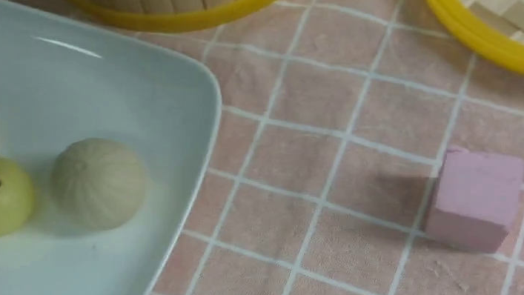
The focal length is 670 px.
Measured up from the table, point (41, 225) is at 0.0 centimeters.
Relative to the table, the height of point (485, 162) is 3.4 centimeters.
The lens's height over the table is 34.0 centimeters.
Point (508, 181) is 3.5 centimeters above the table.
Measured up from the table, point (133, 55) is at 1.6 centimeters.
